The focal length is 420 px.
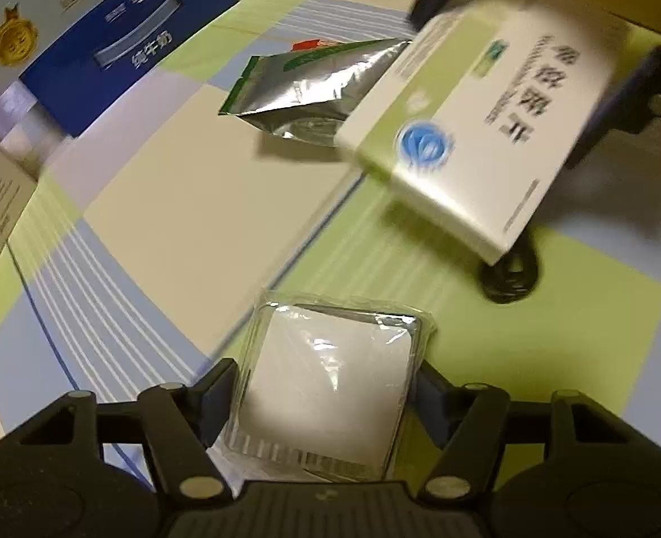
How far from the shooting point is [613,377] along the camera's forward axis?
0.148m

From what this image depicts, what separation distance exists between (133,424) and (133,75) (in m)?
0.366

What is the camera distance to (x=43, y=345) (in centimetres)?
22.9

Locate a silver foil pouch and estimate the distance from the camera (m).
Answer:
(317, 85), 0.204 m

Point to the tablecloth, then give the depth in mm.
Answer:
[192, 210], 249 mm

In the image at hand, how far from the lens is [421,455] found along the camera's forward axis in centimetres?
15.4

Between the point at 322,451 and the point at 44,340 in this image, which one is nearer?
the point at 322,451

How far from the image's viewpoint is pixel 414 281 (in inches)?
7.62

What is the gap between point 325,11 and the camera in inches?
12.82

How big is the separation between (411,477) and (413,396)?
0.146 feet

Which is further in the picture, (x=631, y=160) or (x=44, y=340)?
(x=44, y=340)

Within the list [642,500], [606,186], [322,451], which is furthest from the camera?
[606,186]

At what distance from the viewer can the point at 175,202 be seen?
0.838 feet

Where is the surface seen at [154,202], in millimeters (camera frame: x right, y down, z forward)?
(-116, -44, 260)

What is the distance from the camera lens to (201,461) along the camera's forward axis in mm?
66

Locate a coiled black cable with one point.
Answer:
(509, 277)

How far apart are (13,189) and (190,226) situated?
207 mm

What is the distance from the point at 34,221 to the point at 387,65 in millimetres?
303

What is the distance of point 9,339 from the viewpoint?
0.239 metres

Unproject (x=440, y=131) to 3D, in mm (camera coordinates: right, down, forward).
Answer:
(40, -50, 145)
